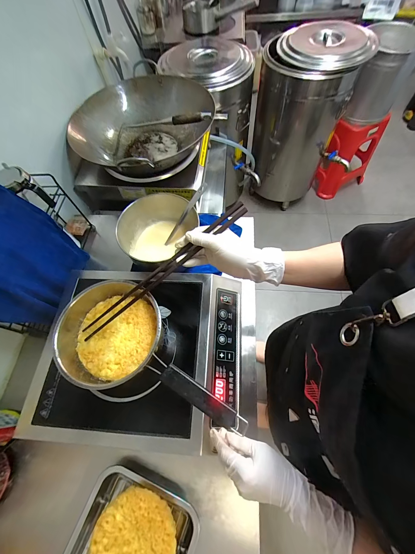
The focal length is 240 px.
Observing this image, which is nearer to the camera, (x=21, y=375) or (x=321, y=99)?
(x=21, y=375)

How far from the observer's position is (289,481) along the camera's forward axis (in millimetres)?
331

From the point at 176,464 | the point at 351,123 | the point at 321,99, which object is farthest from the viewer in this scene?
the point at 351,123

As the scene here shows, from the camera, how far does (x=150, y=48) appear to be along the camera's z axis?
4.106 ft

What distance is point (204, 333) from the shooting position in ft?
1.633

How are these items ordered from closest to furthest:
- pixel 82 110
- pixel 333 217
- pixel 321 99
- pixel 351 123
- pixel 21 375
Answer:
pixel 21 375, pixel 82 110, pixel 321 99, pixel 351 123, pixel 333 217

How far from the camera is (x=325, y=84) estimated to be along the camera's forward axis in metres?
0.988

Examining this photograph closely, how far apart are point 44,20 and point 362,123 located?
1.501 metres

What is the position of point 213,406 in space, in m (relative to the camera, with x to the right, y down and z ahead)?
(0.009, 0.192, 0.348)

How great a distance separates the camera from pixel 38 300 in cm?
53.0

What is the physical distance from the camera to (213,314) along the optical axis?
520 mm

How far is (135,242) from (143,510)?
22.91 inches

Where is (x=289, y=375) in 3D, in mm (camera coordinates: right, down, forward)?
(156, 187, 451)

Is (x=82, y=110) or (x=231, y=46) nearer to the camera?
(x=82, y=110)

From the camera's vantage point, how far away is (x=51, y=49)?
76.1cm

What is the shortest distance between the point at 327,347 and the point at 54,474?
720 millimetres

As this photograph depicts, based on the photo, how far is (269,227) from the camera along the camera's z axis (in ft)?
5.832

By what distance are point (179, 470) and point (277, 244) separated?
162.5cm

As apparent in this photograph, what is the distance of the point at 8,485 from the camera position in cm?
49.4

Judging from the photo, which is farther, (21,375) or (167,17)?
(167,17)

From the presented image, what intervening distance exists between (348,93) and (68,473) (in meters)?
1.728

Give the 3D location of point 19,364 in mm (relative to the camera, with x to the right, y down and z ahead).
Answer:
(-498, 232, 626)

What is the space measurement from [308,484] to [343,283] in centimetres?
30.2
